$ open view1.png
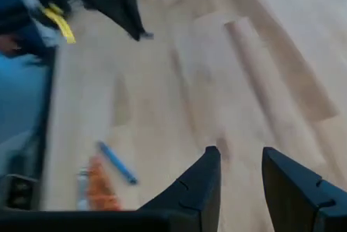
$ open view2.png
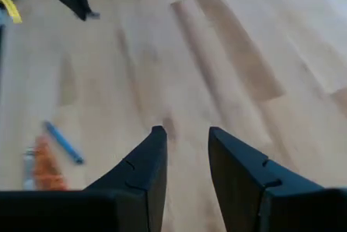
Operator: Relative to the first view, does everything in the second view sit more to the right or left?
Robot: left
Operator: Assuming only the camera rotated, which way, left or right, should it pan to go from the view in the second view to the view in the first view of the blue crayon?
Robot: left
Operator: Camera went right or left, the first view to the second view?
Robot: right
